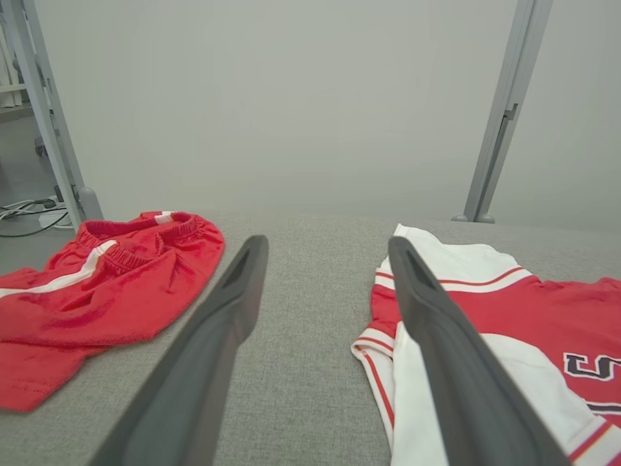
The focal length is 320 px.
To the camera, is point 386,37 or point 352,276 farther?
point 386,37

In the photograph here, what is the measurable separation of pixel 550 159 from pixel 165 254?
0.78 m

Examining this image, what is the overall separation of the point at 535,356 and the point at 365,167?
22.19 inches

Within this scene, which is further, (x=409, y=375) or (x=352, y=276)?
(x=352, y=276)

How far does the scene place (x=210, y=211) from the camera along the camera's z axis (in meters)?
0.50

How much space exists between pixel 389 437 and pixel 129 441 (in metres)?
0.18

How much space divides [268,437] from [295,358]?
5.7 centimetres

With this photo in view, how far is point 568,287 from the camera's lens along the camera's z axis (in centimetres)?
28.8

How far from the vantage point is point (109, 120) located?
0.76 m

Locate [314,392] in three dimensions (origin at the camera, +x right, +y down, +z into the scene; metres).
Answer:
(0.003, 0.110, 0.220)

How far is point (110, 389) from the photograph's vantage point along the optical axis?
0.23 meters

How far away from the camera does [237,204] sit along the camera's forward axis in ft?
2.70

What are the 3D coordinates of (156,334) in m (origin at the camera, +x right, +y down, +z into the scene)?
(-0.123, 0.082, 0.264)

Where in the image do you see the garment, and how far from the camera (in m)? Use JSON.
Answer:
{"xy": [603, 323], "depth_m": 0.253}

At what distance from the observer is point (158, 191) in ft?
2.76

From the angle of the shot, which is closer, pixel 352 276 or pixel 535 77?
pixel 352 276

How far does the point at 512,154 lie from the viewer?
0.66m

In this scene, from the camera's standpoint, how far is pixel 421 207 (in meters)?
0.75
